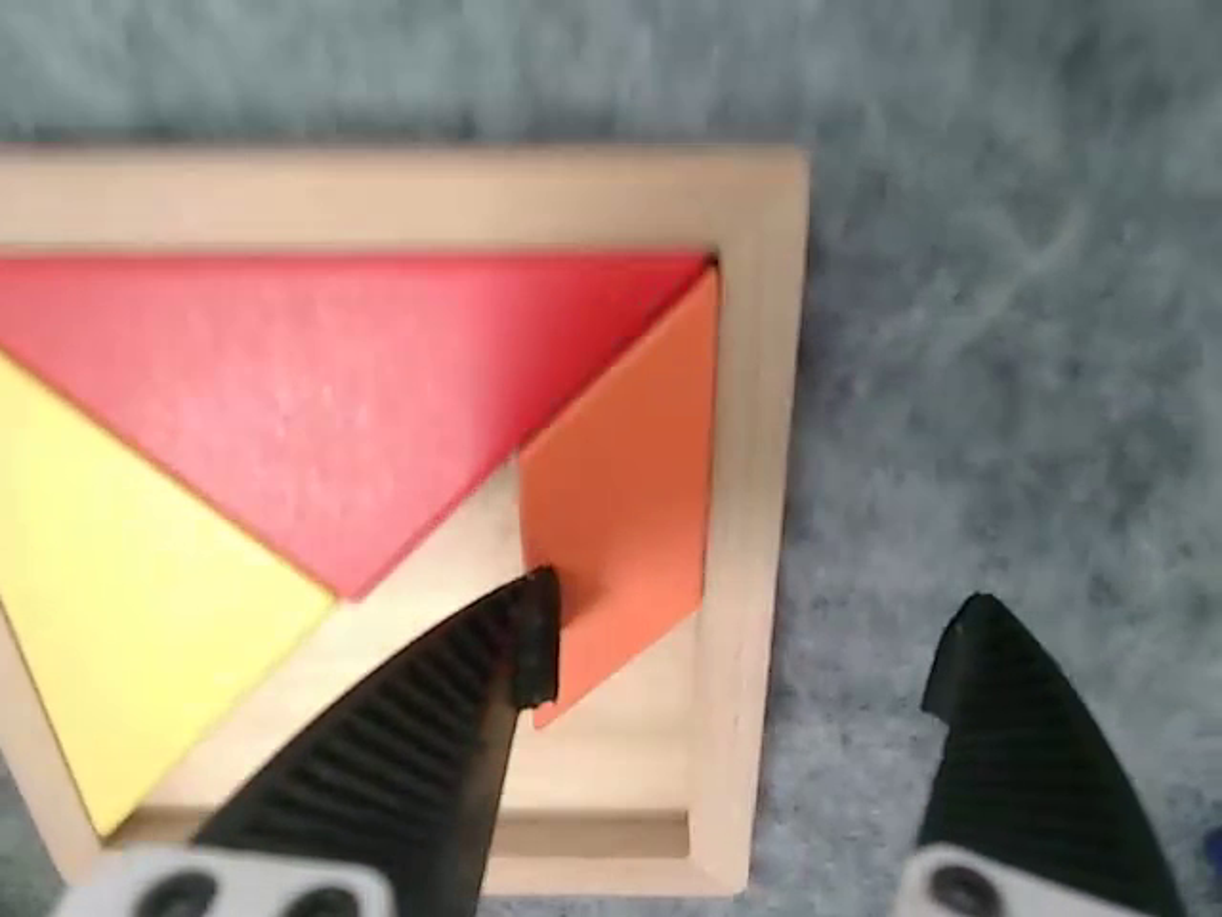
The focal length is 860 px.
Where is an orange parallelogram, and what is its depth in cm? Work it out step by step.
Position in the image: (631, 461)
Opposite edges: (520, 495), (709, 504)
Apparent size = sqrt((709 - 520)^2 + (504 - 495)^2) = 189 px
Physical size: about 2.6 cm
Depth = focal length * physical size / apparent size = 860 * 2.6 / 189 = 11.8 cm
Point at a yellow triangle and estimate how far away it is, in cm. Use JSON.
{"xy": [134, 595], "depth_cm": 12.9}
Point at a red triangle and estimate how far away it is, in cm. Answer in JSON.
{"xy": [346, 383], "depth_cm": 11.2}
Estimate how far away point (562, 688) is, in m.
0.133
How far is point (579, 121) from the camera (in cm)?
10.0
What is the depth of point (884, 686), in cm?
13.9
